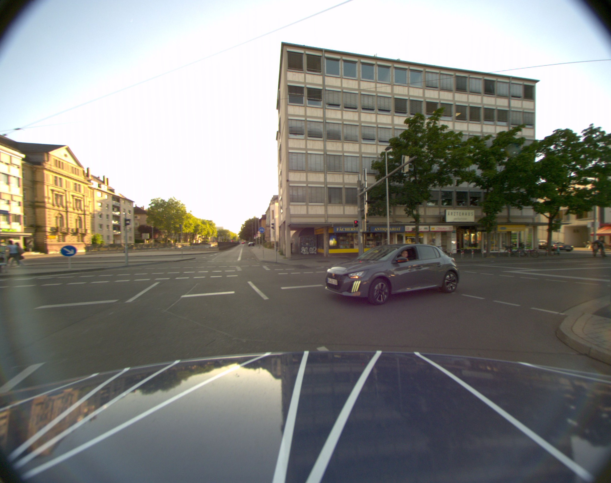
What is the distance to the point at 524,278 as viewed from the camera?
371 inches

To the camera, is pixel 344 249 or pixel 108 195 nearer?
pixel 344 249

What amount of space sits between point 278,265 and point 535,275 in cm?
1428

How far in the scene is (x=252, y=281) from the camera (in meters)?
9.44

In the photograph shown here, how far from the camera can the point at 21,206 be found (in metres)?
34.4

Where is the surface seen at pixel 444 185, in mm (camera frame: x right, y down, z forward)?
(12087, -5147, 18773)

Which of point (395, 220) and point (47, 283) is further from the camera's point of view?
point (395, 220)

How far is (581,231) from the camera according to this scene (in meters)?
37.6

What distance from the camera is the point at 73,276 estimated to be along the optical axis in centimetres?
1080

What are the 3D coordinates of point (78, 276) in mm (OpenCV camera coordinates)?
(-11394, 1632, 10708)

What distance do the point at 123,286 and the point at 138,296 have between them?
7.76ft

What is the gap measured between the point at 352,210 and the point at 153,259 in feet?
67.2

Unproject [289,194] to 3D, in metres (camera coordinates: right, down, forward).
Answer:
(-1.60, -4.57, 19.71)

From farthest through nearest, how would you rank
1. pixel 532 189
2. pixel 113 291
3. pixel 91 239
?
1. pixel 91 239
2. pixel 532 189
3. pixel 113 291

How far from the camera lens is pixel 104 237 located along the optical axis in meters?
56.9

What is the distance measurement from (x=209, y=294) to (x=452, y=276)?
7.41 metres

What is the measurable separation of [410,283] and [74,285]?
476 inches

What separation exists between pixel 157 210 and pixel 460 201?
88574mm

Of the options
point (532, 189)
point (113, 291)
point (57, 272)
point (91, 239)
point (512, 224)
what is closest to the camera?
point (113, 291)

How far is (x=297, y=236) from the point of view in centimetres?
2625

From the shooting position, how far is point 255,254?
1172 inches

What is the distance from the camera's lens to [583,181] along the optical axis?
17.9 m

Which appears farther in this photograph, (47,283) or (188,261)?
(188,261)
